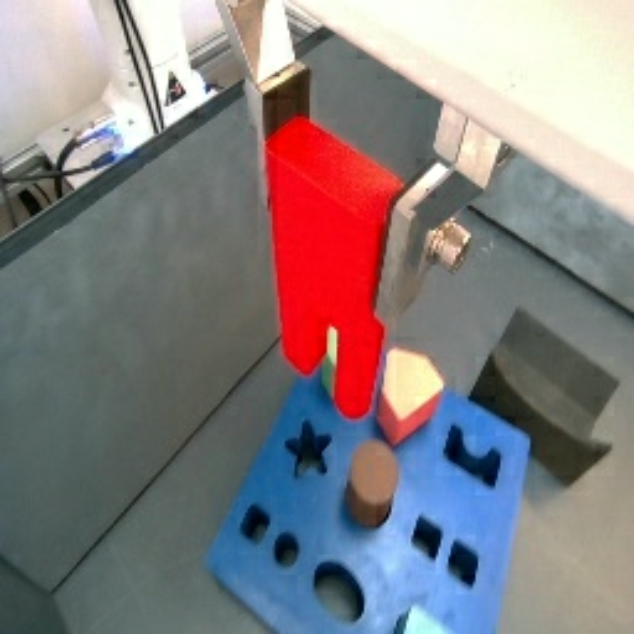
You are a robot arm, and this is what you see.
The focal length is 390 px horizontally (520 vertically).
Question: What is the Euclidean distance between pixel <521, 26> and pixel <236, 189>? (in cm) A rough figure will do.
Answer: 42 cm.

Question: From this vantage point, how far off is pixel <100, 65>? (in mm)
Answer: 761 mm.

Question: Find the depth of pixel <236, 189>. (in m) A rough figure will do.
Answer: 0.46 m.

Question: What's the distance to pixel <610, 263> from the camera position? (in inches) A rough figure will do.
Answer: 20 in.

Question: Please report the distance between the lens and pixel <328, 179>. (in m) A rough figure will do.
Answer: 0.13 m.

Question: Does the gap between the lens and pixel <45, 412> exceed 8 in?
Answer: Yes.

